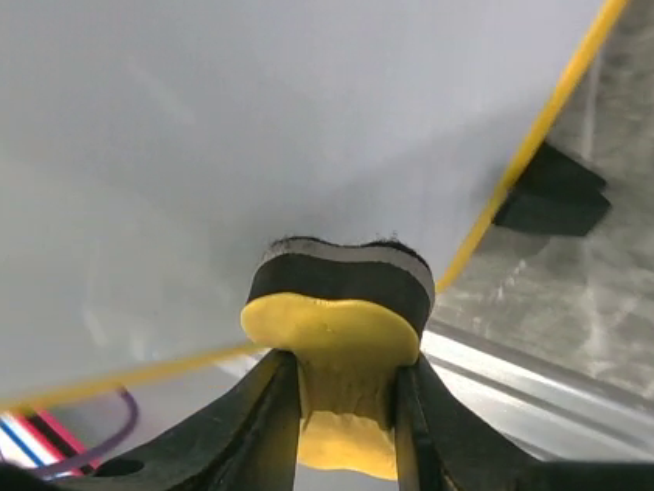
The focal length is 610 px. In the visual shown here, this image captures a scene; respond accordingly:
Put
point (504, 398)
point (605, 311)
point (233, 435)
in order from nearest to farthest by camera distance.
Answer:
point (233, 435) → point (605, 311) → point (504, 398)

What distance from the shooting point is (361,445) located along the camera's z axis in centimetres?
13.8

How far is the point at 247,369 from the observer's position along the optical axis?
0.346 metres

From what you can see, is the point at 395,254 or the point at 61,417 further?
the point at 61,417

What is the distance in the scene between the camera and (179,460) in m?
0.079

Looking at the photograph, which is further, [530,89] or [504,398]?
[504,398]

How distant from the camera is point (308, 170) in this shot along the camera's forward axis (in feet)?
0.393

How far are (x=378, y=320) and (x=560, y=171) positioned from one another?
0.275ft

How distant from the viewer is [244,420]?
9.5 cm

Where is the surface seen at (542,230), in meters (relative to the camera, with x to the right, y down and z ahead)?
(0.058, -0.004, 0.160)

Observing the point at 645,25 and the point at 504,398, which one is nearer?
the point at 645,25

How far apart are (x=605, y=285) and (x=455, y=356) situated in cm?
7.4

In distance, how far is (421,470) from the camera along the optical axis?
0.075m

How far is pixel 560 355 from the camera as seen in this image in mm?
213

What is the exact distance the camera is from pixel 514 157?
156 mm

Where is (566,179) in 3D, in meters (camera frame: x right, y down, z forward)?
(0.066, -0.018, 0.164)

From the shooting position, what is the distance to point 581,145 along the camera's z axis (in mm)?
169

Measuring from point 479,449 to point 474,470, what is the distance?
10mm

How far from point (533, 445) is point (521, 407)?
21 mm

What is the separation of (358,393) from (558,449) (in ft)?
0.493

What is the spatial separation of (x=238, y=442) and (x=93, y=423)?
501mm

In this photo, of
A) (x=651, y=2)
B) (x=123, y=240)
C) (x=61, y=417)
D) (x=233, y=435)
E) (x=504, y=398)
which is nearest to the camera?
(x=233, y=435)

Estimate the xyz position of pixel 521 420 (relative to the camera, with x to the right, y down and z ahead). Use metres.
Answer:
(0.079, 0.071, 0.240)
